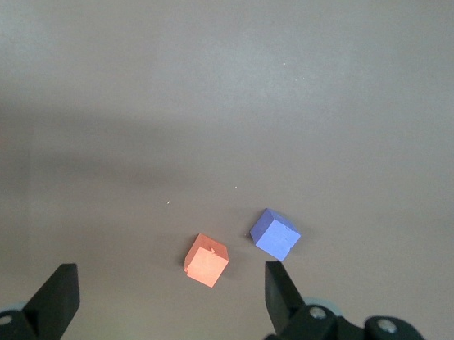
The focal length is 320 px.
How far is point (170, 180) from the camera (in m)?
0.598
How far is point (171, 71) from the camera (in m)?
0.562
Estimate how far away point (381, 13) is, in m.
0.538
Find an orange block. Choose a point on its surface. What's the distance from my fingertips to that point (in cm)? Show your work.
Where the fingertips would meet: pixel (172, 265), depth ≈ 16.4 cm
Orange block: pixel (206, 257), depth ≈ 56.2 cm
Ahead = object depth − fingertip depth = 56.2 − 16.4 = 39.8 cm
Right of the fingertips ≈ 3.4 cm
Down from the fingertips ≈ 13.1 cm
Distance = √(ahead² + right² + down²) = √(39.8² + 3.4² + 13.1²) = 42.0 cm
